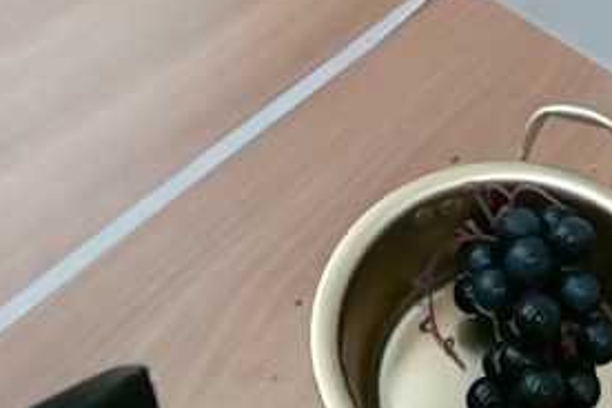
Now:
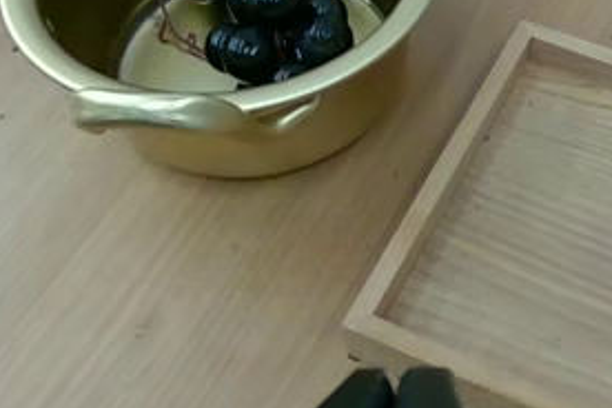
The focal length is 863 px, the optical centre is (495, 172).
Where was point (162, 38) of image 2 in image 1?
[424, 328]
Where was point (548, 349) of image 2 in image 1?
out of view
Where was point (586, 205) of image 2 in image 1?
out of view
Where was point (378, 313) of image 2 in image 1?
out of view
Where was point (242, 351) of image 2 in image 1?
out of view
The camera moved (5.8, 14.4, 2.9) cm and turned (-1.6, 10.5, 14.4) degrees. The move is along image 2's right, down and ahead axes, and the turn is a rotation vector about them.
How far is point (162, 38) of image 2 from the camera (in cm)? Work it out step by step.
Same point in image 1: (424, 328)
Lens distortion: small
With the camera's turn undone = (424, 328) rotated by (1.6, -10.5, -14.4) degrees = (303, 341)
Parallax in y = 341 - 38 = 303 px
Pixels from centre = 341 - 172 = 169 px
Depth = (focal length · move down - pixels from centre · move ahead) / parallax = (863 · 14.4 - 169 · 2.9) / 303 = (12427.2 - 490.1) / 303 = 11937.1 / 303 = 39.4 cm
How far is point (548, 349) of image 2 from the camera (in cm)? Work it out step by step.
Same point in image 1: out of view, so can't triangulate
Depth by eye ≈ 30.5 cm
